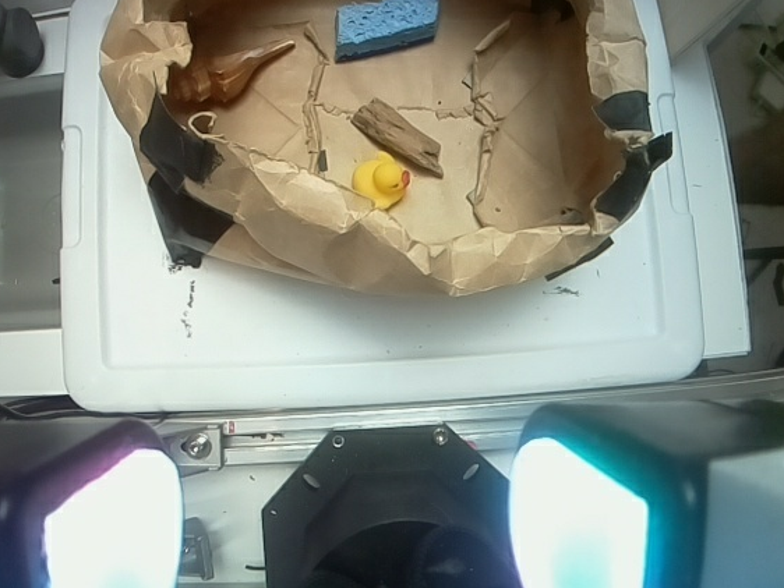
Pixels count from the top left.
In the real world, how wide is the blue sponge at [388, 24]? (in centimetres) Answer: 3.2 centimetres.
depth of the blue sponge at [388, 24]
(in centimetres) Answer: 28.4 centimetres.
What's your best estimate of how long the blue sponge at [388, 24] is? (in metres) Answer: 0.066 metres.
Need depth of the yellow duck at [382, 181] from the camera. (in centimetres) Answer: 27.5 centimetres.
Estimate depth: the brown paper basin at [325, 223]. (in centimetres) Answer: 18.4 centimetres.
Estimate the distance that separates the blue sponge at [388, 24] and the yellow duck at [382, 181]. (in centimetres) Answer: 10.3 centimetres.
